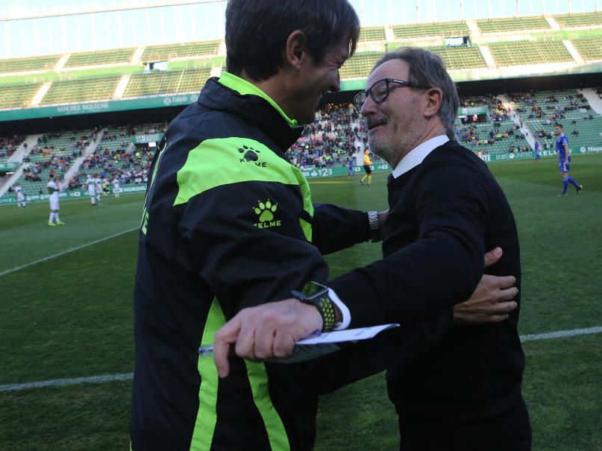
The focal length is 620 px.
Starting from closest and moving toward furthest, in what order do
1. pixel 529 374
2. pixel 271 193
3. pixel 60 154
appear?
pixel 271 193
pixel 529 374
pixel 60 154

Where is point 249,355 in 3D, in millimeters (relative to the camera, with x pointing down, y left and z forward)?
(234, 93, 1127)

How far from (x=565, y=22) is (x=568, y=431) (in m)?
68.4

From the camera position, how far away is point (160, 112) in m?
58.3

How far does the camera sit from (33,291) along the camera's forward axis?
32.1 feet

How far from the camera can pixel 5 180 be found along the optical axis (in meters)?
51.2

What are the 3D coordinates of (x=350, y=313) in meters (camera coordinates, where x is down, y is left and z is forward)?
(0.17, -0.09, 1.18)

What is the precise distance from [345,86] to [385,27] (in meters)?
16.5

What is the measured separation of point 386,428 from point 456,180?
106 inches

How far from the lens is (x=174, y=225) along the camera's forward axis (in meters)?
1.32

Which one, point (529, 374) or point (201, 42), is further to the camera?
point (201, 42)

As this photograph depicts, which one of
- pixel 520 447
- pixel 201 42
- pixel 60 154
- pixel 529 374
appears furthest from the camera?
pixel 201 42

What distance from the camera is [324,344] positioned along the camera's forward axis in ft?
3.63

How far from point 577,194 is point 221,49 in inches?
2151

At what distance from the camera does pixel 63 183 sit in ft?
159

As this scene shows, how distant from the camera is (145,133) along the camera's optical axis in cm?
5658

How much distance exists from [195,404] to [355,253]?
370 inches

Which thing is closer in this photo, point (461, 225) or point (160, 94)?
point (461, 225)

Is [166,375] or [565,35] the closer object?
[166,375]

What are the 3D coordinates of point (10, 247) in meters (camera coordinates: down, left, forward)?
(0.56, 7.50, 16.06)

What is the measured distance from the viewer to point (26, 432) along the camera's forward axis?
4.42m

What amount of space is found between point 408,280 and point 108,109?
185 ft

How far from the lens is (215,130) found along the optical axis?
1407mm
